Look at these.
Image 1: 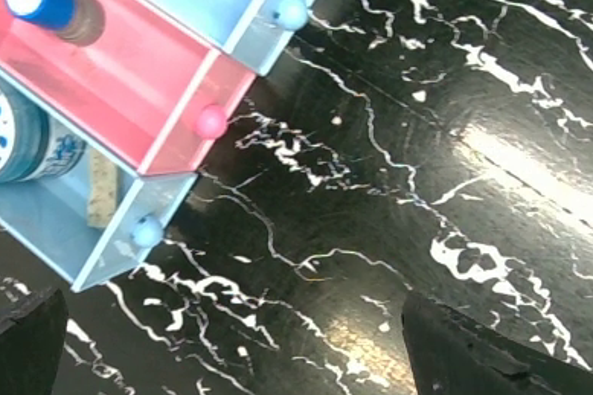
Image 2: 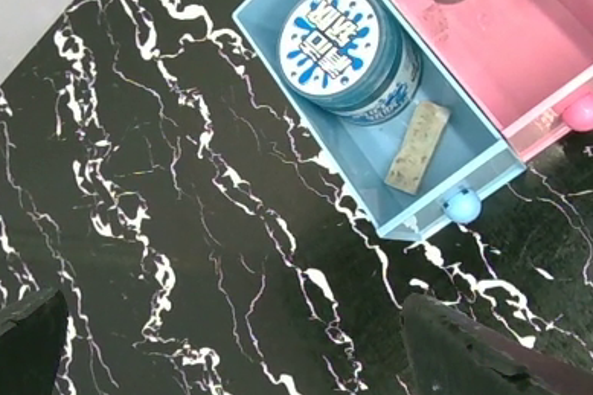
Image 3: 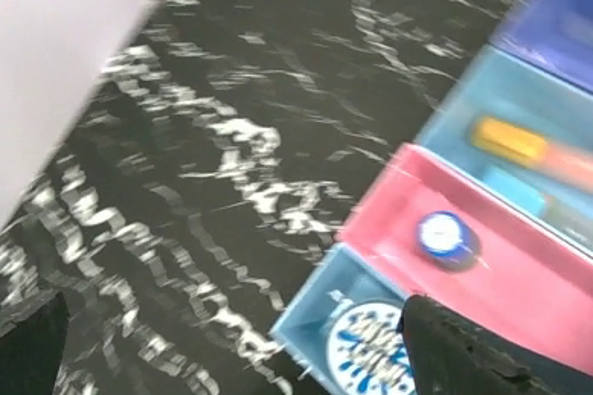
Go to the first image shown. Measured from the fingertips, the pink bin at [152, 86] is 25.8cm away.
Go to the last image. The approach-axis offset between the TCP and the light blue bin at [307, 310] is 12.7cm.
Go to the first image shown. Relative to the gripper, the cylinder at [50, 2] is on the left.
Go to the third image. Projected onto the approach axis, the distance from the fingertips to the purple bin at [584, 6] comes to 27.7cm.
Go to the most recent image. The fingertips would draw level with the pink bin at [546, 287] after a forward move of 13.3cm.
